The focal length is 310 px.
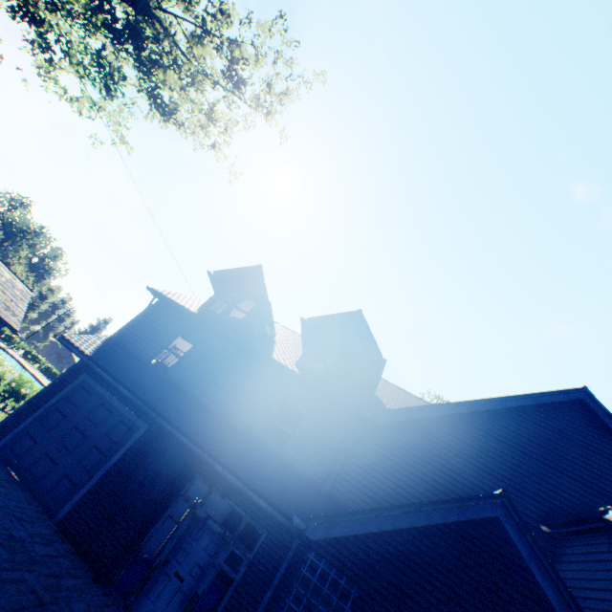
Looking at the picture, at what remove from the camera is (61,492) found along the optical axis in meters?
8.51

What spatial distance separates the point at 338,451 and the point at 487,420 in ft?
15.7

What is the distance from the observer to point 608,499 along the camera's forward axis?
26.7 feet

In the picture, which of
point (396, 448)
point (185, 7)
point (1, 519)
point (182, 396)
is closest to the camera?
point (1, 519)

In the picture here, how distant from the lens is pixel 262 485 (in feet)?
24.8

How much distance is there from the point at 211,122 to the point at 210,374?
1047cm

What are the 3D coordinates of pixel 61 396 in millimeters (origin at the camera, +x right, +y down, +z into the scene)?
(-8246, 3050, 10328)

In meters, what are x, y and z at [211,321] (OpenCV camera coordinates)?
(-3.69, 0.62, 11.99)

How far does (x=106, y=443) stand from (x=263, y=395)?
490cm

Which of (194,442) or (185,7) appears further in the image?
(185,7)

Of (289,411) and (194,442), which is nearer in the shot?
(194,442)

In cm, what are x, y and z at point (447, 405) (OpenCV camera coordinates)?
(432, 306, 937)

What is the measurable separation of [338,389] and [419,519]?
206 inches

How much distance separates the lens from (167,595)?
7.14 metres

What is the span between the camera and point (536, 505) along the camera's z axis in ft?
26.5

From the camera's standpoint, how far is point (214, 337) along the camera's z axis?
11.8 metres

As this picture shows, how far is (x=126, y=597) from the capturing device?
295 inches

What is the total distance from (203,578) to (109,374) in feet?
20.0

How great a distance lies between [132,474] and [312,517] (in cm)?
614

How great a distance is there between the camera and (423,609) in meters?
5.07

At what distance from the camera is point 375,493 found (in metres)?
8.31

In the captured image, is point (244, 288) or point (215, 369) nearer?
point (215, 369)

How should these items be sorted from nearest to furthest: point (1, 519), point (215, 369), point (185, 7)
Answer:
point (1, 519), point (215, 369), point (185, 7)
